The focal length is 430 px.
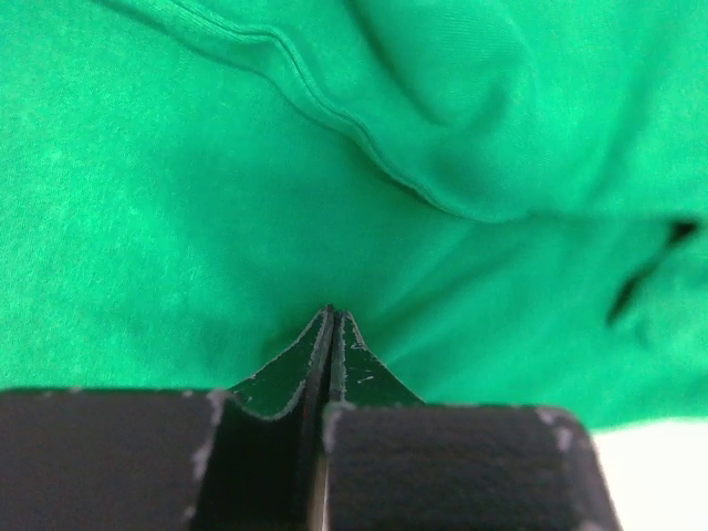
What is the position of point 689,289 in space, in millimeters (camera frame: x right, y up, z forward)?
(139, -9, 177)

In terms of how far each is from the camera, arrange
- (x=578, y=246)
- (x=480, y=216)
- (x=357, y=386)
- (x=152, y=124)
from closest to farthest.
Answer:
(x=357, y=386) < (x=152, y=124) < (x=480, y=216) < (x=578, y=246)

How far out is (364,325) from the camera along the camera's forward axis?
0.493ft

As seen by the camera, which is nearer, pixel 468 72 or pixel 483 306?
pixel 468 72

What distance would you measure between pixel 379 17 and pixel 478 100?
0.04 m

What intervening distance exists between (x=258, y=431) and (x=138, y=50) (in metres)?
0.11

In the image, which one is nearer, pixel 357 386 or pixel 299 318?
pixel 357 386

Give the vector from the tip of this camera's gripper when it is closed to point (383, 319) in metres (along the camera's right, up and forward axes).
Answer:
(0.017, 0.000, 0.002)

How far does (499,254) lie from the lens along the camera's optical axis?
158mm

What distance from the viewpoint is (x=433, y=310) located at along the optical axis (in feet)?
0.51

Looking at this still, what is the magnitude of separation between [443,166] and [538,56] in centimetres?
4.3

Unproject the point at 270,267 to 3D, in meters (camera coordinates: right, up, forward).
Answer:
(-0.026, 0.000, 0.138)

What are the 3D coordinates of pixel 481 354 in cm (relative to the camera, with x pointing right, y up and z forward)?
(5.0, -3.3, 16.7)

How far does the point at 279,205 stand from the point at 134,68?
5.2cm

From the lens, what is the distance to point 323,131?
0.13m

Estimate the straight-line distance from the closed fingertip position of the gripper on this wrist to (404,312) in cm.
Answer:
2.4

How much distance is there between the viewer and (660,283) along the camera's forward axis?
177 millimetres

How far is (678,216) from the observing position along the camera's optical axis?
15.9 cm

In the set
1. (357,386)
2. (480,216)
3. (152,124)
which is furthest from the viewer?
(480,216)

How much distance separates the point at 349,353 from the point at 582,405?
0.14 metres

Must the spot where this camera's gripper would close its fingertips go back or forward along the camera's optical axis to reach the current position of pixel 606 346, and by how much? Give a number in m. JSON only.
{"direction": "forward", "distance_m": 0.037}

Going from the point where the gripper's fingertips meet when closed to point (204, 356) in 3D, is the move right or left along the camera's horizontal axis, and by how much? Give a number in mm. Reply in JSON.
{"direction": "left", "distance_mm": 42}

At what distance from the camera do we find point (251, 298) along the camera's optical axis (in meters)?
0.14

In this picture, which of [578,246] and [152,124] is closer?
[152,124]

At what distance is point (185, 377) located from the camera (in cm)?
14.0

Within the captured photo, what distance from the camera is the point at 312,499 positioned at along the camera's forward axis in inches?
3.02

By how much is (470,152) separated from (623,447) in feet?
0.64
